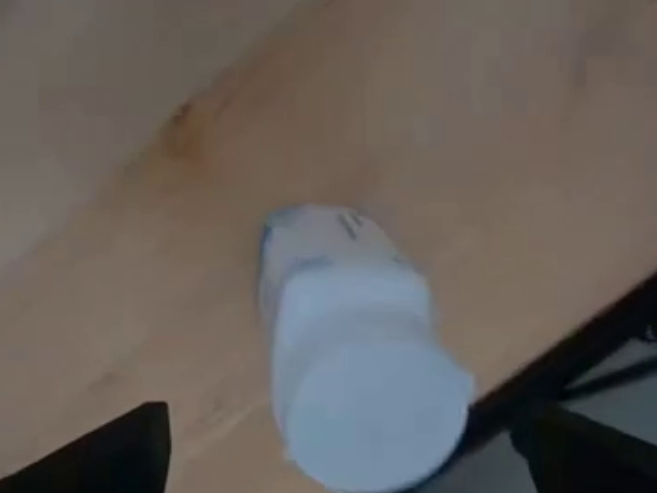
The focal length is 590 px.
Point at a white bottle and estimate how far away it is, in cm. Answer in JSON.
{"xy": [372, 387], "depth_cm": 12.0}
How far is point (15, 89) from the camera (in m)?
0.16
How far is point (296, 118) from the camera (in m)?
0.18
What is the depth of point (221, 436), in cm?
22.3
